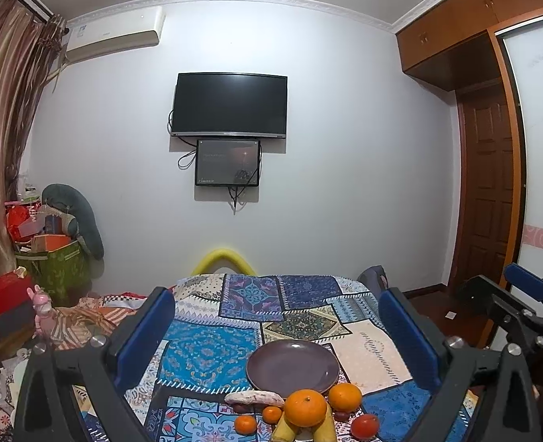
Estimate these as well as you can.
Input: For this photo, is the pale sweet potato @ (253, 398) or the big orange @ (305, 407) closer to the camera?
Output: big orange
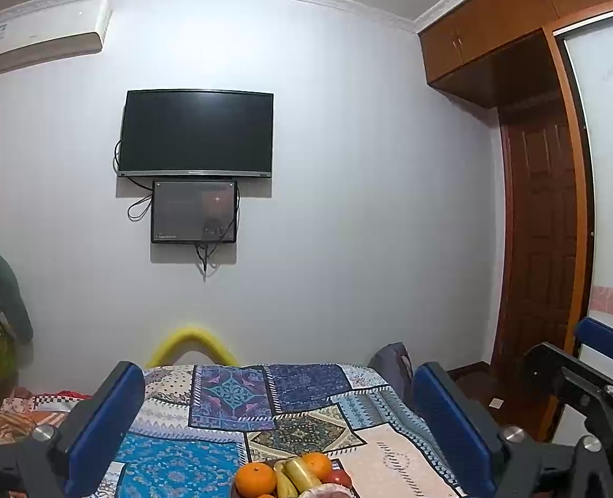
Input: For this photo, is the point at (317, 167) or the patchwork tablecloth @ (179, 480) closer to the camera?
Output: patchwork tablecloth @ (179, 480)
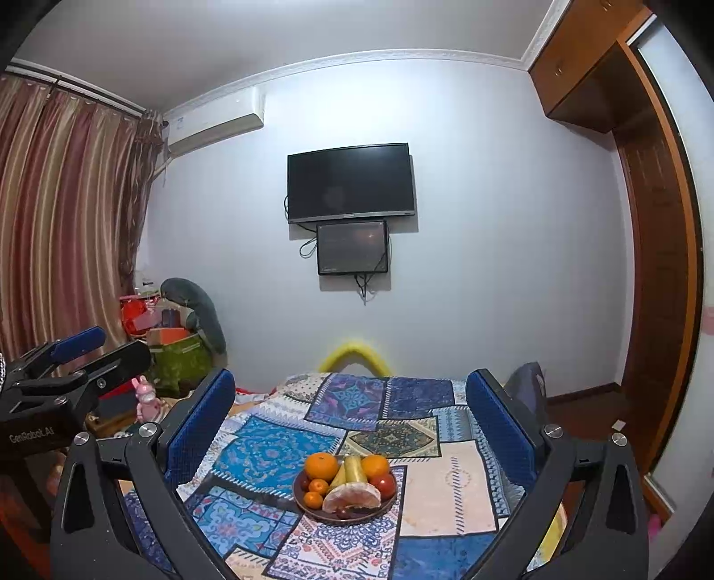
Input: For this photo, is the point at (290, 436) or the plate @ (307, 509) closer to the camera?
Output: plate @ (307, 509)
